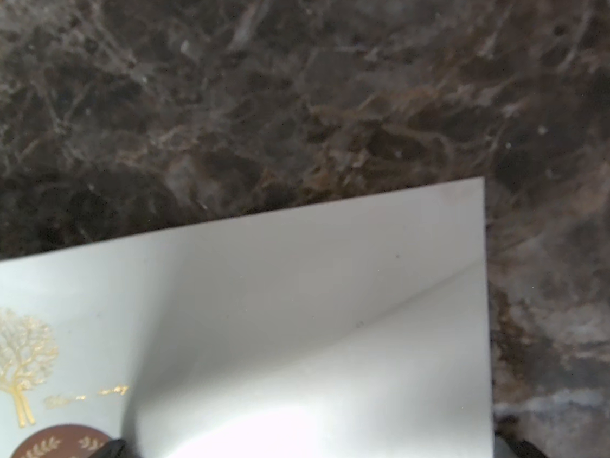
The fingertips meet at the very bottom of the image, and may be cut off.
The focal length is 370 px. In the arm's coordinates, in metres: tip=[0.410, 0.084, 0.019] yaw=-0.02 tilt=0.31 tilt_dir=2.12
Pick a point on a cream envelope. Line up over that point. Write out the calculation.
Cream envelope: at (274, 346)
Where the gripper would land: (315, 440)
Gap right in the picture ≈ -0.010 m
Gap up in the picture ≈ 0.025 m
Picture right, in the arm's axes = (cos(yaw), sin(yaw)) = (cos(-0.02), sin(-0.02)) = (1.000, -0.020)
Picture up, in the arm's axes = (-sin(yaw), cos(yaw)) = (0.020, 1.000)
Move = gap right × picture right + gap up × picture up = -0.010 × (1.000, -0.020) + 0.025 × (0.020, 1.000) = (-0.009, 0.025) m
New position = tip + move = (0.410, 0.084) + (-0.009, 0.025) = (0.401, 0.109) m
Distance to move = √((-0.009)² + 0.025²) = 0.027 m
Lined up before moving (within 0.02 m)? 0.027 ≥ 0.02, so no
